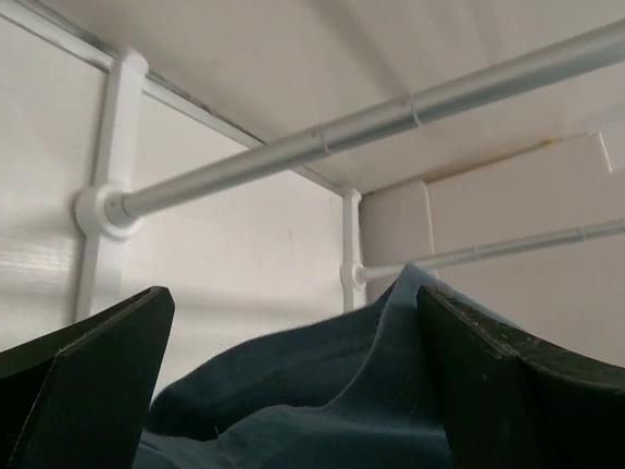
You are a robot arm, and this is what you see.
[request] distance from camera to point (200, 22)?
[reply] 18.1in
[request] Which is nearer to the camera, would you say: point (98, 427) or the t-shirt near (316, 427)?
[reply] Point (98, 427)
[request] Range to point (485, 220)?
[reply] 33.7in
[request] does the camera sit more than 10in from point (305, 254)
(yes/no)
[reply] Yes
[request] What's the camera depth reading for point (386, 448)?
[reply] 5.1in
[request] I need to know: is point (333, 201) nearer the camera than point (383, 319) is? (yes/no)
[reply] No
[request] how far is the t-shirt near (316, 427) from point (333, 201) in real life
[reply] 29.3in
